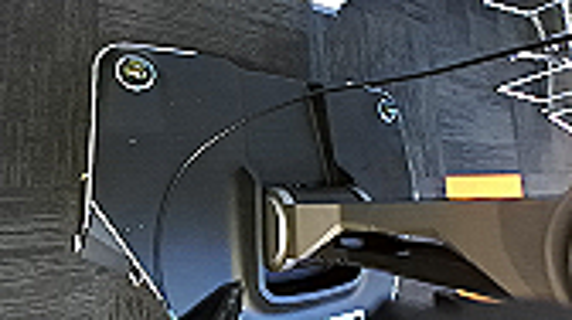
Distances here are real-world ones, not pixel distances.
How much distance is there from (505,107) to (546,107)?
45.9cm

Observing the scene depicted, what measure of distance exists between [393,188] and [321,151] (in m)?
0.190

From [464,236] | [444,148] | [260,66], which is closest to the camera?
[464,236]

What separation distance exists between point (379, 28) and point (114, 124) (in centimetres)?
104.6

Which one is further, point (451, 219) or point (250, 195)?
point (250, 195)

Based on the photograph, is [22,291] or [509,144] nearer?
[22,291]

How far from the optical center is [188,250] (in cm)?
43.4

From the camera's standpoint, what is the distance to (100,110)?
42.3 centimetres

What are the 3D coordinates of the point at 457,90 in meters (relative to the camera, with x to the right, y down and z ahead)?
(0.773, -0.344, 1.334)

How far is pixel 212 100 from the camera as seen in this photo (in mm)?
515

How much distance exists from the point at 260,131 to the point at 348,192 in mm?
203

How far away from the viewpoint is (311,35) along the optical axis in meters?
0.990

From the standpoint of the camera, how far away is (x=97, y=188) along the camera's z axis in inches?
15.67

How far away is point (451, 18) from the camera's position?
1392 mm

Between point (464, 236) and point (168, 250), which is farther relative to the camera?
point (168, 250)

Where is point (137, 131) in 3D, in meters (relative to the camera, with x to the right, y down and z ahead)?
(-0.208, -0.054, 0.441)

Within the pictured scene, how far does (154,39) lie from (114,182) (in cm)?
48.3

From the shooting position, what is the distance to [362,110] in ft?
2.277

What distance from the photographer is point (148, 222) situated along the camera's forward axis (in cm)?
41.8

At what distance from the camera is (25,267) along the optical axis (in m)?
0.580

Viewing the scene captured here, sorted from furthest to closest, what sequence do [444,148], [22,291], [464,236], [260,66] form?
[444,148], [260,66], [22,291], [464,236]

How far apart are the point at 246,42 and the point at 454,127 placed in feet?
3.132

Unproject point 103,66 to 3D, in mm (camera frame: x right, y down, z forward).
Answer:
(-257, -148, 439)
